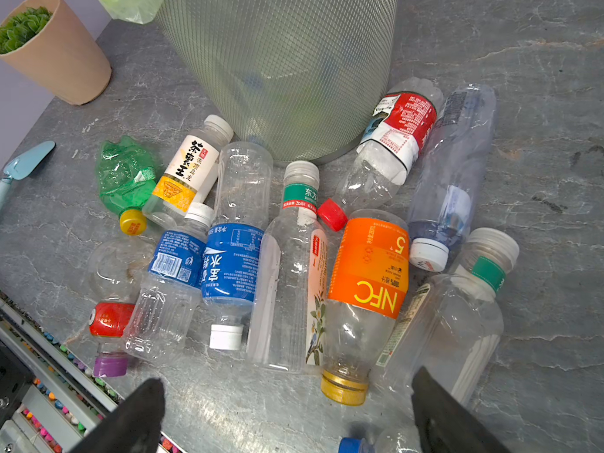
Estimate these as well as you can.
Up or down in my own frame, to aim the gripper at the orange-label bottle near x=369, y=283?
The gripper should go down.
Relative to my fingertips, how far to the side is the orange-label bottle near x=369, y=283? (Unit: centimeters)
7.3 centimeters to the right, roughly.
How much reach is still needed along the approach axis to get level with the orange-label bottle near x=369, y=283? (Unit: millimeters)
Estimated 143 millimeters.
